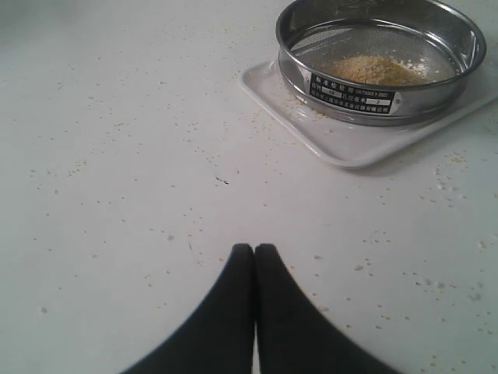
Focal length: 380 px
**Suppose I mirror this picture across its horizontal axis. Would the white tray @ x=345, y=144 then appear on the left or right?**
right

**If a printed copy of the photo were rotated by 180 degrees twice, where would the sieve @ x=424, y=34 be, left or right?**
right

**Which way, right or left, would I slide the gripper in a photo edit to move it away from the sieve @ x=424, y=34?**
left

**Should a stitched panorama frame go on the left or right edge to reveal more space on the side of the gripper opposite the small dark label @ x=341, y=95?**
left

